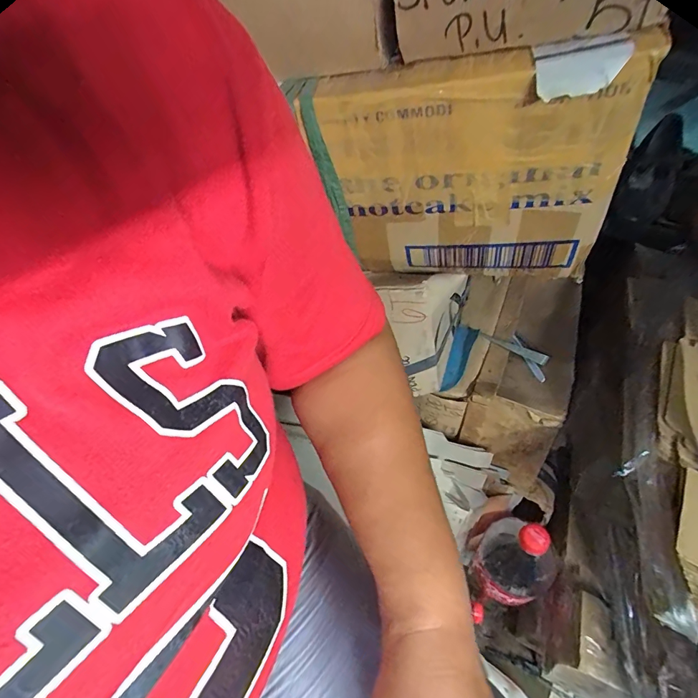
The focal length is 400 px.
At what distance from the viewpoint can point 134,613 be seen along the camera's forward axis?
0.419 ft

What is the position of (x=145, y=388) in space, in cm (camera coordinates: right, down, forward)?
(-7.4, 1.4, 14.5)

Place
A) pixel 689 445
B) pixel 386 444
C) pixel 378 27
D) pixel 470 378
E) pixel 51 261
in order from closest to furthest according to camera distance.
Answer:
pixel 51 261 < pixel 386 444 < pixel 378 27 < pixel 689 445 < pixel 470 378

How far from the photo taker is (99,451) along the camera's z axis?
130 mm

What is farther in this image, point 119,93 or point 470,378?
point 470,378

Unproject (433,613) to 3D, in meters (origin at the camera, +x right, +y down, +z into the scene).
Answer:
(0.044, 0.137, 0.210)

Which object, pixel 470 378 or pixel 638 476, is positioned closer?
pixel 638 476

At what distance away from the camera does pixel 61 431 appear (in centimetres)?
12.7

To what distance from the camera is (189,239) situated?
0.469ft

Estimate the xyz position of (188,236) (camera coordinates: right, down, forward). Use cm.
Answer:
(-5.7, -4.0, 14.3)

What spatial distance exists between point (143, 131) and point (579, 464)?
638mm

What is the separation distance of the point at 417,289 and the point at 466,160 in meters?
0.124

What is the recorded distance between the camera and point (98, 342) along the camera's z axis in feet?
0.447

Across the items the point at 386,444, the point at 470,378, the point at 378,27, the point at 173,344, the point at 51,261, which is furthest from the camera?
the point at 470,378

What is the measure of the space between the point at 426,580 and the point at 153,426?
16.6 centimetres

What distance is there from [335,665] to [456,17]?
1.405 feet

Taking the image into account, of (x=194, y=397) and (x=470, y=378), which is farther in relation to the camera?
(x=470, y=378)

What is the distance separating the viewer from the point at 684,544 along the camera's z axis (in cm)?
30.1

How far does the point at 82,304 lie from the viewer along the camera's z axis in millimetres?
127

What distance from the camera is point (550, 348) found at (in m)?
0.566

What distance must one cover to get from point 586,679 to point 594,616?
0.212ft

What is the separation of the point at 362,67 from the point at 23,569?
373mm

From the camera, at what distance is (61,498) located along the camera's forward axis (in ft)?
0.399
